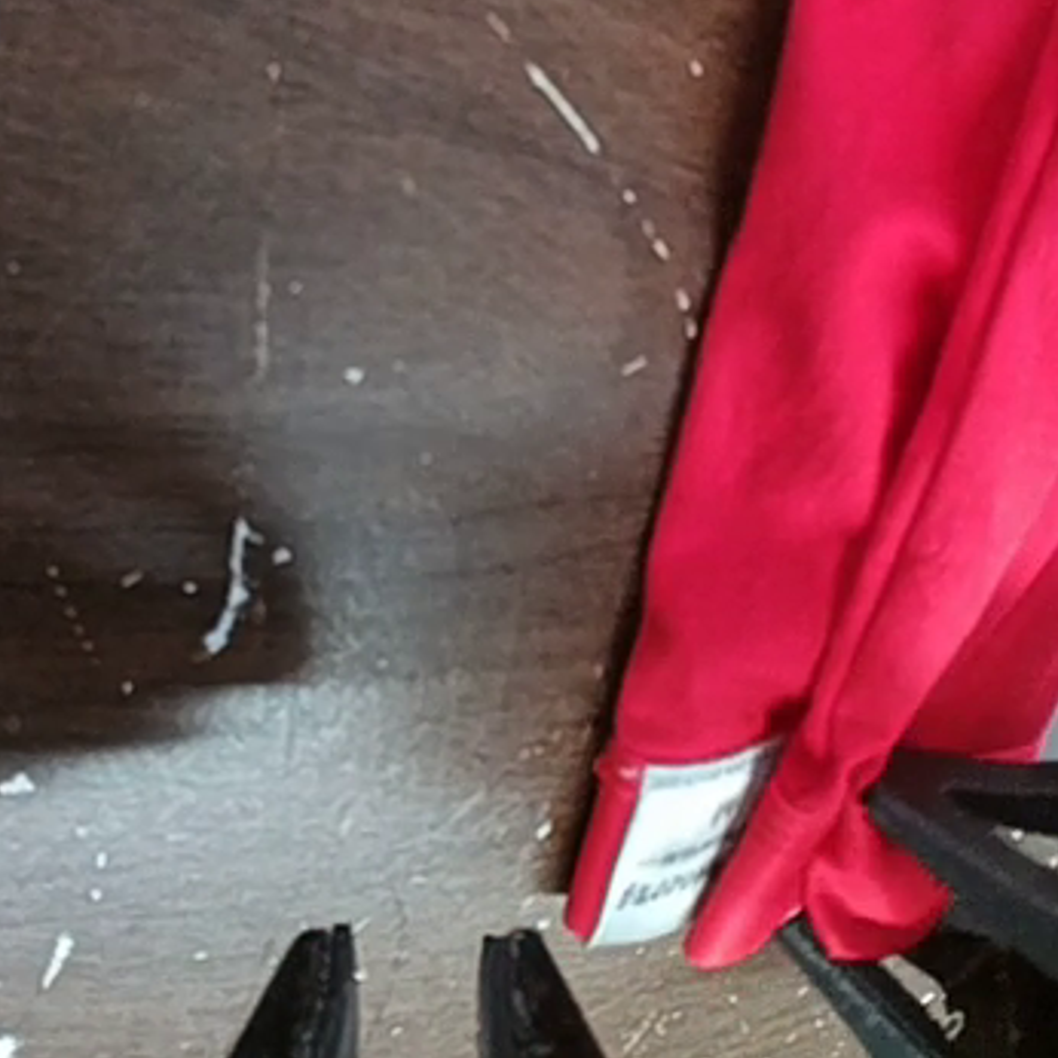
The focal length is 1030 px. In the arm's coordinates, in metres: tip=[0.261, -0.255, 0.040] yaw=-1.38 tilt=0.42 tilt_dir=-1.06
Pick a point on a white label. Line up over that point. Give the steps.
White label: pixel (695, 805)
Where the gripper would land: (316, 796)
Error right in the image ≈ 0.049 m
Error up in the image ≈ -0.009 m
Image right, in the arm's axes = (cos(yaw), sin(yaw)) = (cos(-1.38), sin(-1.38)) = (0.190, -0.982)
Image up, in the arm's axes = (-sin(yaw), cos(yaw)) = (0.982, 0.190)
Move = error right · image right + error up · image up = 0.049 · (0.190, -0.982) + (-0.009) · (0.982, 0.190) = (0.000, -0.050) m
Target = tip + move = (0.261, -0.255) + (0.000, -0.050) = (0.261, -0.305) m
Length of the move = √(0.000² + (-0.050)²) = 0.050 m
Lined up before moving (within 0.02 m)? 0.050 ≥ 0.02, so no
